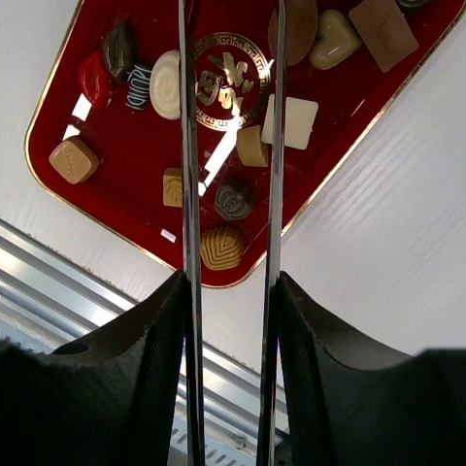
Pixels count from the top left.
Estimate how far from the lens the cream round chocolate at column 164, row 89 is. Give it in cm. It's about 21.9 cm away.
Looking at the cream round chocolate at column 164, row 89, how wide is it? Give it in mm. Close to 17 mm.
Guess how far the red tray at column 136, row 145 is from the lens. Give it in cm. Approximately 24.6 cm.
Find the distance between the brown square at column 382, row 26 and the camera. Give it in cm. Depth: 19.0 cm.
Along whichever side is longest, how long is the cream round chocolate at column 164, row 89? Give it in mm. I'd guess 36 mm.
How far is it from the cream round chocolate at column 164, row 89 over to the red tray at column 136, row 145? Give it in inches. About 1.7 in.
